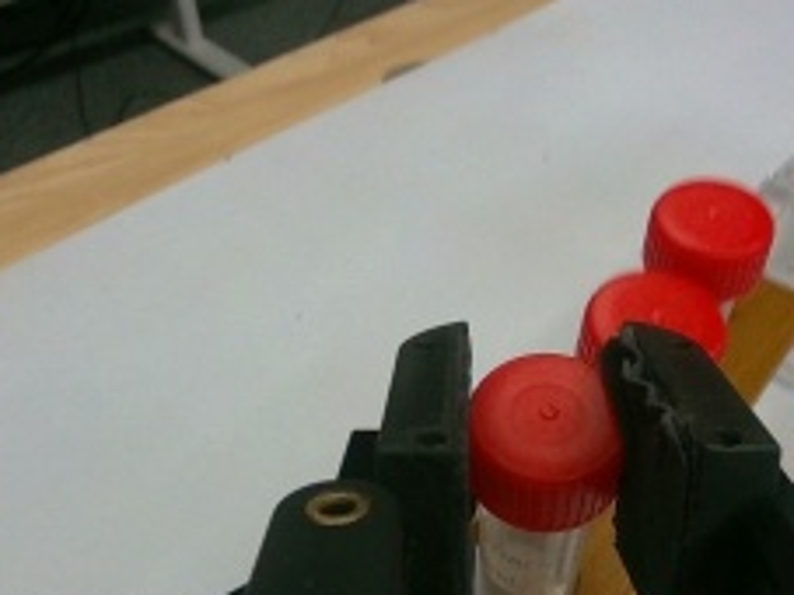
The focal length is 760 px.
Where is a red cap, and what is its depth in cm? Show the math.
Pixel: (547, 442)
Edges: (545, 355), (545, 530)
Size in pixels = 530 - 355 = 175 px
Real size ≈ 2.0 cm
Distance from the camera = focal length × real size / size in pixels = 760 × 2.0 / 175 = 8.7 cm
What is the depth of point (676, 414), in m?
0.075
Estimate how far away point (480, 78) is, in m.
0.428
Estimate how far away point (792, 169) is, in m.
0.249
